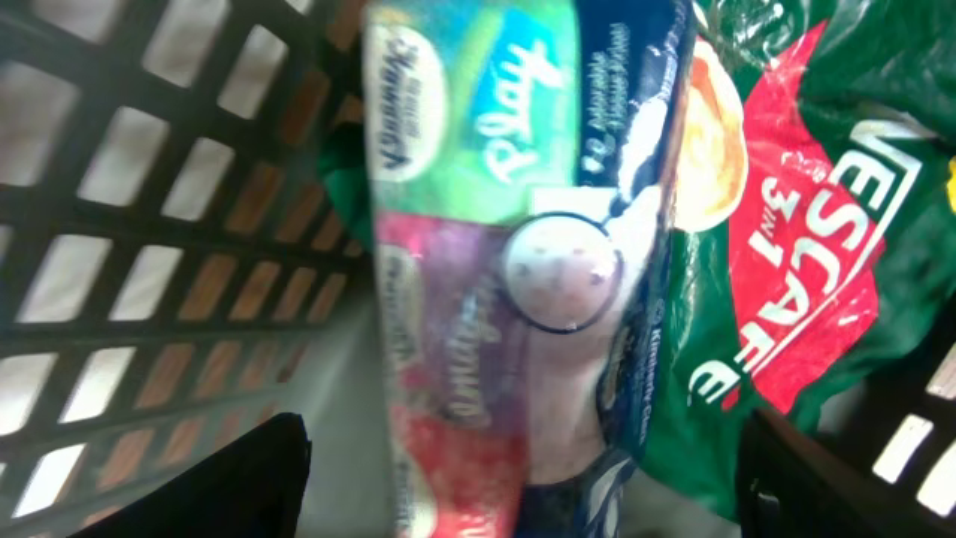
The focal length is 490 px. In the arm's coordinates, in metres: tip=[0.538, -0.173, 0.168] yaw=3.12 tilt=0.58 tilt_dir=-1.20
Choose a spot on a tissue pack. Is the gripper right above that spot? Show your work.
Tissue pack: pixel (508, 254)
Where the gripper would land: (504, 411)
Gap right in the picture ~ 0.003 m
Gap up in the picture ~ 0.038 m
Picture right, in the arm's axes = (cos(yaw), sin(yaw)) = (cos(3.12), sin(3.12)) = (-1.000, 0.022)
Picture up, in the arm's axes = (-sin(yaw), cos(yaw)) = (-0.022, -1.000)
Move = gap right * picture right + gap up * picture up = 0.003 * (-1.000, 0.022) + 0.038 * (-0.022, -1.000) = (-0.004, -0.038) m
New position = tip + move = (0.538, -0.173) + (-0.004, -0.038) = (0.534, -0.211) m
Length of the move = sqrt((-0.004)**2 + (-0.038)**2) = 0.038 m
Lined up (within 0.02 m)? 0.038 >= 0.02, so no
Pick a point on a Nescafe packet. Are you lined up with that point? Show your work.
Nescafe packet: pixel (792, 224)
Where the gripper would land: (504, 411)
Gap right in the picture ~ 0.085 m
Gap up in the picture ~ 0.054 m
Picture right, in the arm's axes = (cos(yaw), sin(yaw)) = (cos(3.12), sin(3.12)) = (-1.000, 0.022)
Picture up, in the arm's axes = (-sin(yaw), cos(yaw)) = (-0.022, -1.000)
Move = gap right * picture right + gap up * picture up = 0.085 * (-1.000, 0.022) + 0.054 * (-0.022, -1.000) = (-0.086, -0.052) m
New position = tip + move = (0.538, -0.173) + (-0.086, -0.052) = (0.452, -0.225) m
Length of the move = sqrt((-0.086)**2 + (-0.052)**2) = 0.100 m
Lined up (within 0.02 m)? 0.100 >= 0.02, so no
